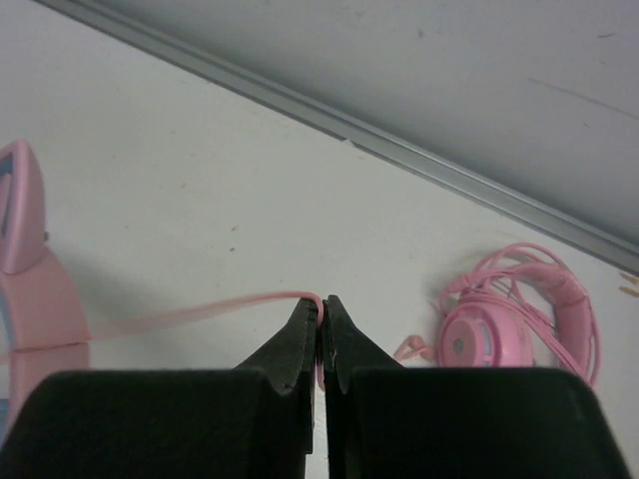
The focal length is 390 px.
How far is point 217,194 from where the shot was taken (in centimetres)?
49.8

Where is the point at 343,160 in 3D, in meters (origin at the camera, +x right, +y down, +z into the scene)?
(0.033, -0.116, 0.538)

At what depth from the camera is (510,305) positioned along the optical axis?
0.390 m

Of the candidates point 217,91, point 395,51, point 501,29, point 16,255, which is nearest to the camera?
point 16,255

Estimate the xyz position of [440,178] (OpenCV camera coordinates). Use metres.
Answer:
(0.171, -0.094, 0.553)

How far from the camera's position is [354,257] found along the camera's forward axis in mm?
486

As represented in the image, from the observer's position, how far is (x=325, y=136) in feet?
1.802

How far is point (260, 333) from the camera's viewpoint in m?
0.442

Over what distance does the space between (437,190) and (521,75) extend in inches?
6.60

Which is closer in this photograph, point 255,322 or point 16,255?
point 16,255

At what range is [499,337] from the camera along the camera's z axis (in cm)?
36.5

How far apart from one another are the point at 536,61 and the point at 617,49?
0.069 meters

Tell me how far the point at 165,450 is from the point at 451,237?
51.6 centimetres

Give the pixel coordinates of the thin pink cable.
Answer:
(200, 315)

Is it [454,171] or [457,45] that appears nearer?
[457,45]

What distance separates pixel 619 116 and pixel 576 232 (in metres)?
0.181

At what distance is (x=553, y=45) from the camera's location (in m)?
0.393

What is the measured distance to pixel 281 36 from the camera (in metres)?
0.533
